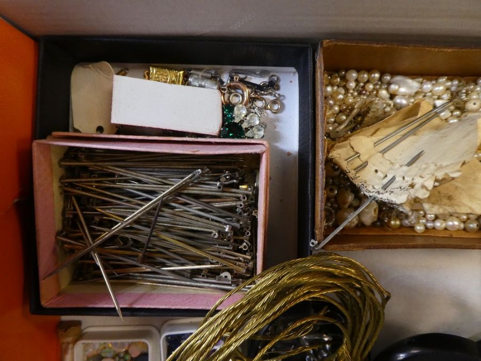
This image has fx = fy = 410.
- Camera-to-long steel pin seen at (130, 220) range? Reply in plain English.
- The distance between the camera and the long steel pin seen at (130, 220) comes out to 172 mm.
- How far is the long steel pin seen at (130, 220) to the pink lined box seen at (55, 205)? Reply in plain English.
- In the real scene, the long steel pin seen at (130, 220) and the pink lined box seen at (55, 205) are separated by 33 mm, point to point.
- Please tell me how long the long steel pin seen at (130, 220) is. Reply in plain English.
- A ruler laid along the long steel pin seen at (130, 220) would read about 81 mm.
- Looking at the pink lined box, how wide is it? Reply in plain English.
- A gripper closing on the pink lined box needs an opening of about 96 mm.
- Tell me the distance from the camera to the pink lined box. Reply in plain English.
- The distance between the lens and the pink lined box is 174 mm.
